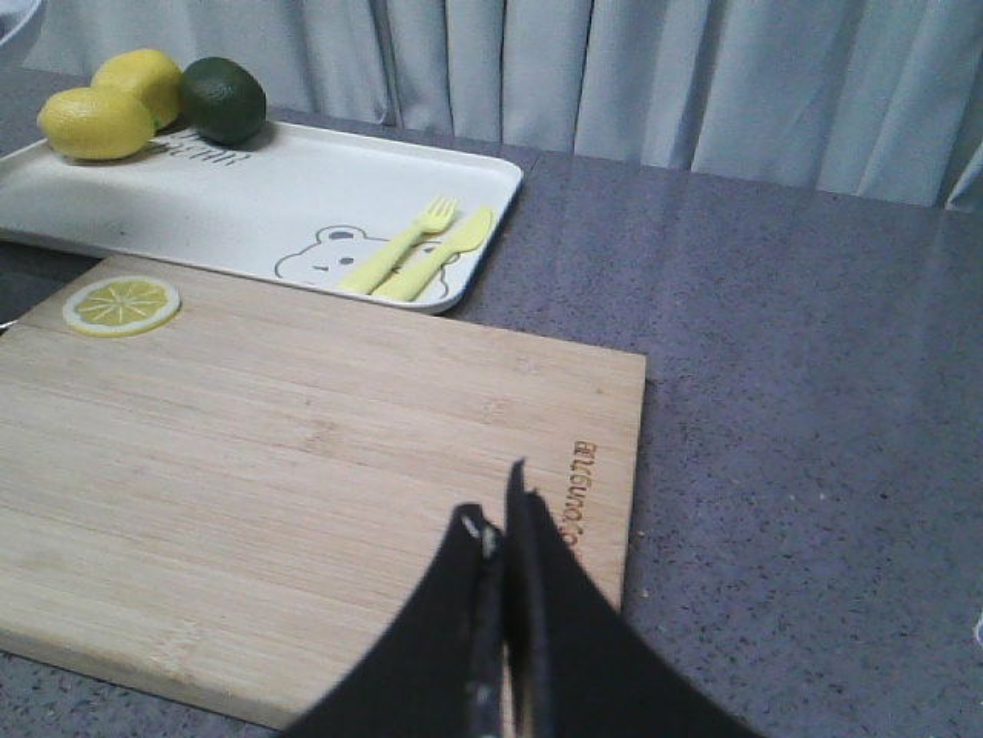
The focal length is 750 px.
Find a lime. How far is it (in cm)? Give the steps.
Pixel: (223, 100)
Opposite edges: (194, 126), (249, 72)
Size in pixels = √((249 - 194)² + (126 - 72)²) = 77 px
Real size ≈ 6.5 cm
Distance = focal length · real size / size in pixels = 750 · 6.5 / 77 = 63.3 cm
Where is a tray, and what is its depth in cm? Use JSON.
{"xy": [292, 208], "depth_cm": 57.5}
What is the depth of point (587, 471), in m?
0.340
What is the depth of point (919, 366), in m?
0.466
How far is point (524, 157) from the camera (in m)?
0.718
